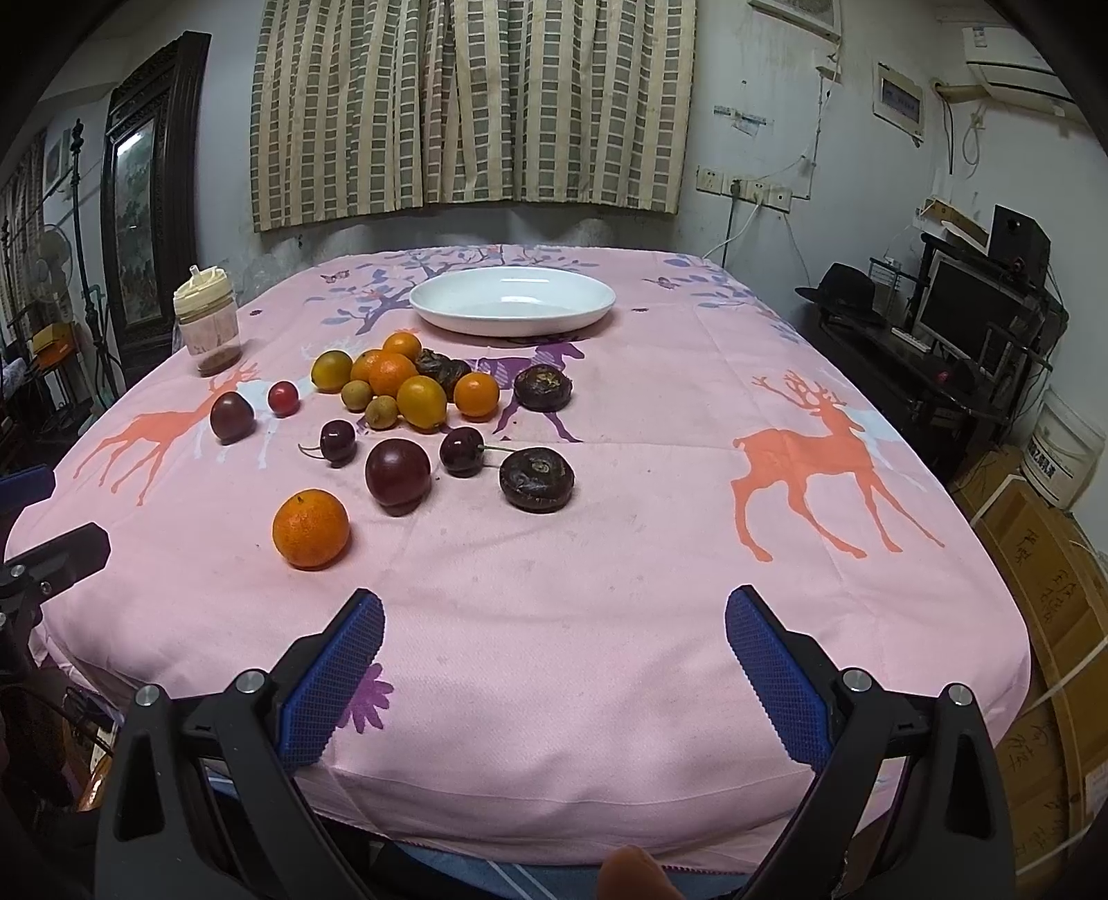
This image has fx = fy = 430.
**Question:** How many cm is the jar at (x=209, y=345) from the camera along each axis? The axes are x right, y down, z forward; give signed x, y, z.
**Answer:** (-41.5, -15.1, 36.6)

